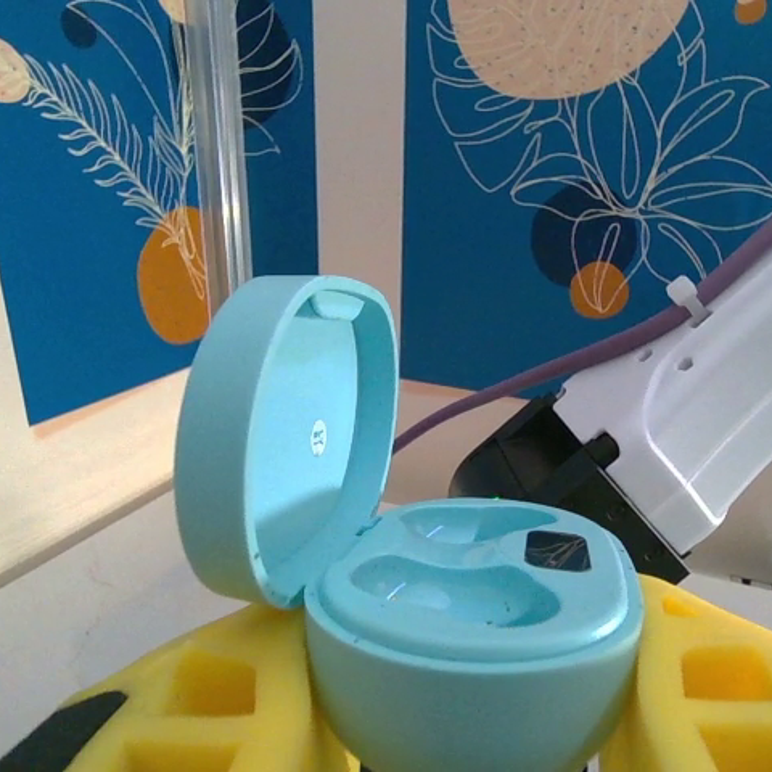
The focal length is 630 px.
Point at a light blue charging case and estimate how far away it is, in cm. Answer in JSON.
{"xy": [295, 362], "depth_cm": 8.9}
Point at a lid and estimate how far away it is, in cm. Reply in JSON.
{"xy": [287, 422], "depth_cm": 8.8}
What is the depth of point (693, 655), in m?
0.073
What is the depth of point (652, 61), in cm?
59.0
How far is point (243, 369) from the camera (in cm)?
6.8
